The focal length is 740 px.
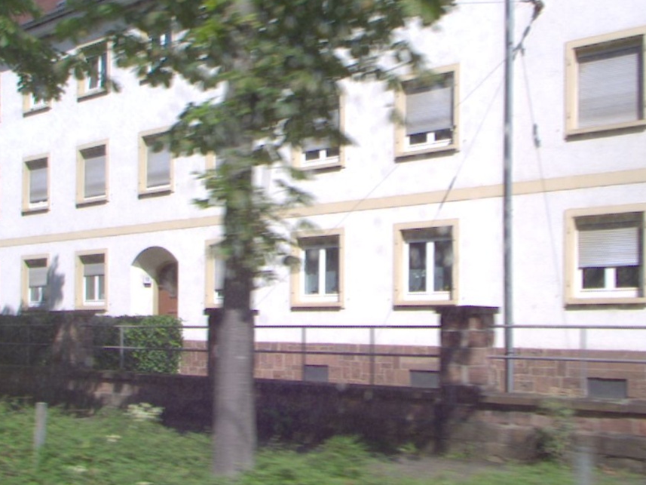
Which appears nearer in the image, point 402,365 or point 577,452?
point 577,452

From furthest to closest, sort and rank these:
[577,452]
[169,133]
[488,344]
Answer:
1. [488,344]
2. [577,452]
3. [169,133]

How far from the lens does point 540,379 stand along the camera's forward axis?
44.7ft

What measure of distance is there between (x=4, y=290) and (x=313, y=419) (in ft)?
59.1

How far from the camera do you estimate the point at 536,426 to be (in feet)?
24.8

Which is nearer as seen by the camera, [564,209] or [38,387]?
[38,387]

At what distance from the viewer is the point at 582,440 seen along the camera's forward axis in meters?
7.25

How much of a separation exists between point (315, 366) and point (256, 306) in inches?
468

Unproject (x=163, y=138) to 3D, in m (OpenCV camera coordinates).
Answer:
(-1.19, -0.74, 5.59)

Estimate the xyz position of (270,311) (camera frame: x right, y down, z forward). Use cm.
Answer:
(-125, 159, 1741)

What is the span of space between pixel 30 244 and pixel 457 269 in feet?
47.8

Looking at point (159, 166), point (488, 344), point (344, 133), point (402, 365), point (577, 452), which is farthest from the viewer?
point (159, 166)

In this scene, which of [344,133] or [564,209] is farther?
[564,209]

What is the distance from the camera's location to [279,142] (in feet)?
16.8

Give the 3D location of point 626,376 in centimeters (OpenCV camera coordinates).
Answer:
(529, 225, 1277)

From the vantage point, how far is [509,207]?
1422 centimetres

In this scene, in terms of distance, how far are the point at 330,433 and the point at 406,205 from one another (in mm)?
7502

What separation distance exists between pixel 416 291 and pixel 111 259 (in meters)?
9.67

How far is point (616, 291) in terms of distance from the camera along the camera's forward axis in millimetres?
13217

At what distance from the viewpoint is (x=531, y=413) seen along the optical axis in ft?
25.1

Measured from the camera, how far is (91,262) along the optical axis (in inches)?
857

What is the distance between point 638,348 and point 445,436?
623 cm

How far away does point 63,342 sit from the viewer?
12290 millimetres
